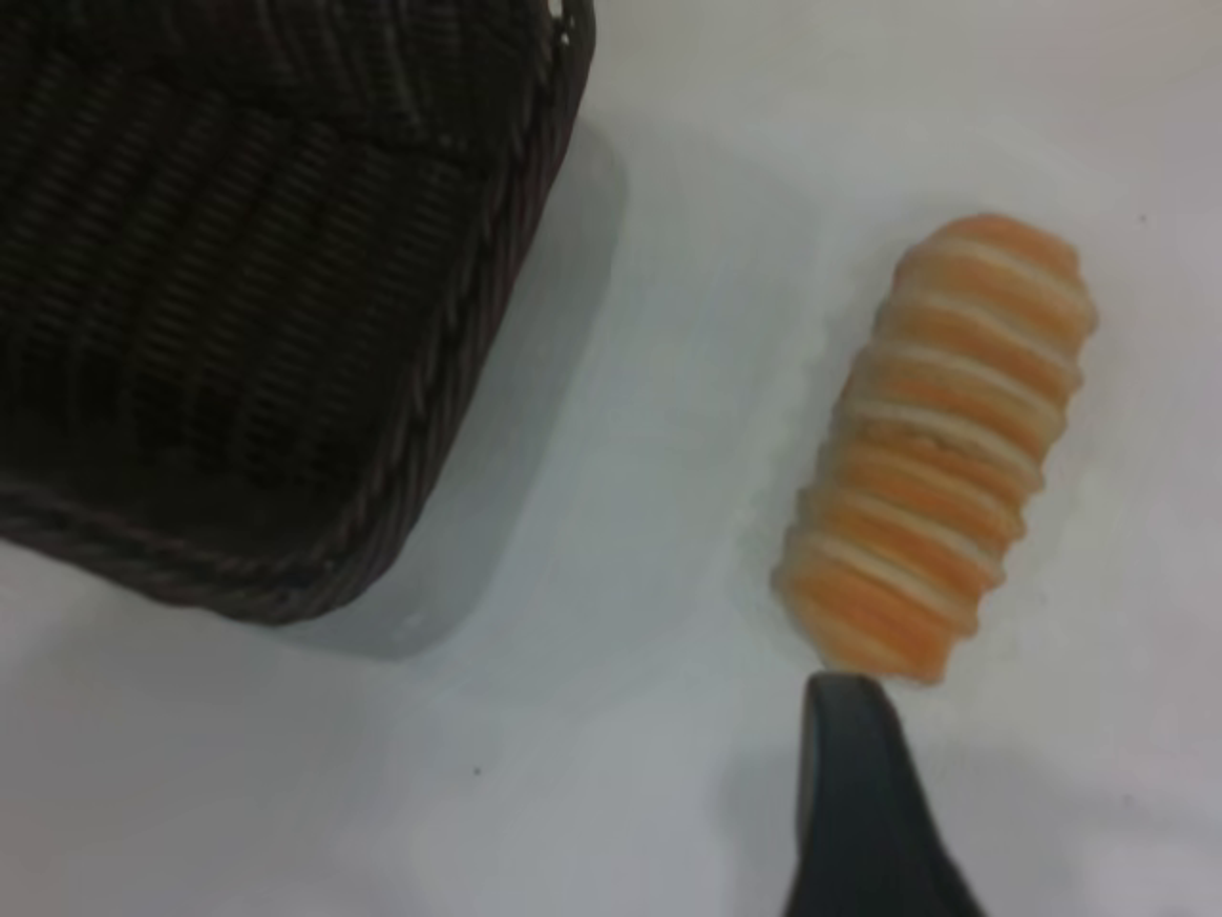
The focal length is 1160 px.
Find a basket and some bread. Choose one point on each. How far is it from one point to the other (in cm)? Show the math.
Basket: pixel (273, 201), depth ~ 40.4 cm
Bread: pixel (961, 386), depth ~ 33.5 cm
Offset in the image plane ~ 22.7 cm
Depth offset = 40.4 - 33.5 = 6.9 cm
Distance = sqrt(offset in the image plane**2 + depth offset**2) = sqrt(22.7**2 + 6.9**2) = 23.7 cm
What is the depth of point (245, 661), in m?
0.37
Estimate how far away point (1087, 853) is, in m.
0.34
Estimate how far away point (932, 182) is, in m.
0.40
